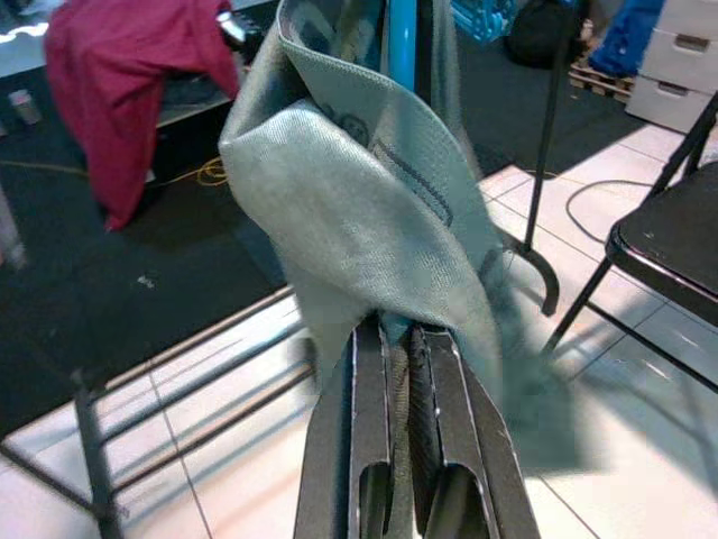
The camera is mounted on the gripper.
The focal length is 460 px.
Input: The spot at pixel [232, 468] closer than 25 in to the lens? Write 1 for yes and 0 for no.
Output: 0
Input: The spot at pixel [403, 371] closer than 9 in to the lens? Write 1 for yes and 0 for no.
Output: 1
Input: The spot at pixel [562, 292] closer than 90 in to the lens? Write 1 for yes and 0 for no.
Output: 1
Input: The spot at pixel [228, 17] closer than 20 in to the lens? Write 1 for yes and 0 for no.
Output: 0
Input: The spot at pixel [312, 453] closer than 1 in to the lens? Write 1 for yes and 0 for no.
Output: 0
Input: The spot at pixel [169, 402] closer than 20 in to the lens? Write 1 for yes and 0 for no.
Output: 0
